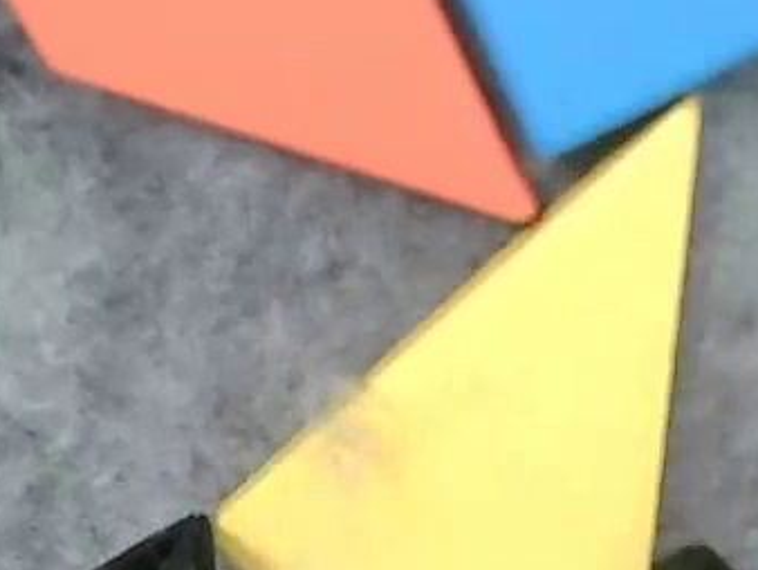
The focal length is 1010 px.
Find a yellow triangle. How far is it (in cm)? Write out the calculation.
Location: (449, 532)
Edge pixels: (275, 458), (656, 501)
Span in pixels = √((656 - 275)² + (501 - 458)²) = 383 px
Real span ≈ 4.0 cm
Depth = focal length × real span / span in pixels = 1010 × 4.0 / 383 = 10.5 cm
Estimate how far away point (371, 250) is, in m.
0.103
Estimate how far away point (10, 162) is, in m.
0.106
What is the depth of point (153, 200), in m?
0.105
